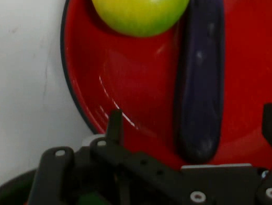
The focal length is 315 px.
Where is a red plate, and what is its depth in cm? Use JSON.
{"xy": [266, 31], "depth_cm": 29.0}
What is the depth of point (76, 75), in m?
0.257
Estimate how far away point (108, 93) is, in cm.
27.1
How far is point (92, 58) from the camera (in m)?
0.275
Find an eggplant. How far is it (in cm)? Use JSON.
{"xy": [203, 68], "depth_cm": 24.0}
